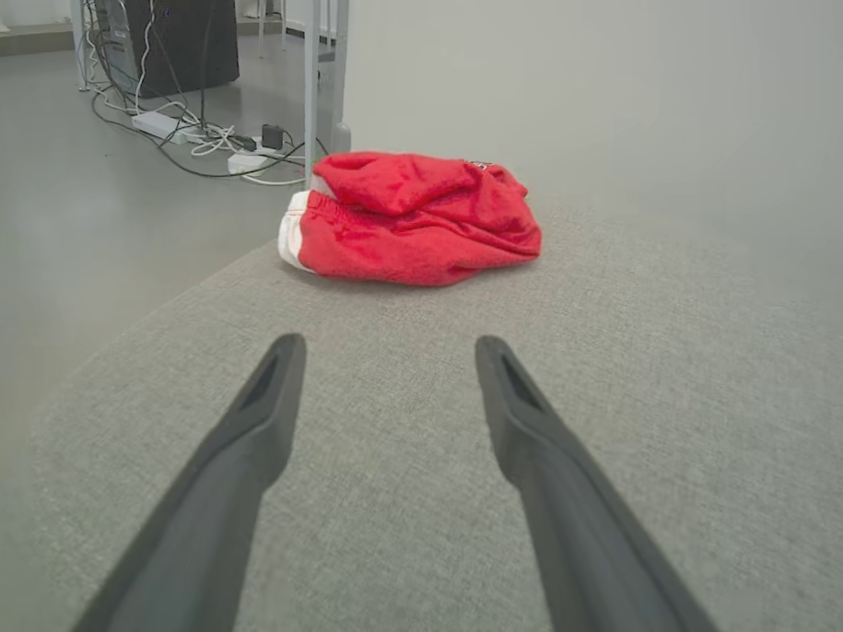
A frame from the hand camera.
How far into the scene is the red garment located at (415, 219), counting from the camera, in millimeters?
The depth is 296 mm.

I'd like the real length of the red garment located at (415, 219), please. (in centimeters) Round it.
It's about 17 cm long.

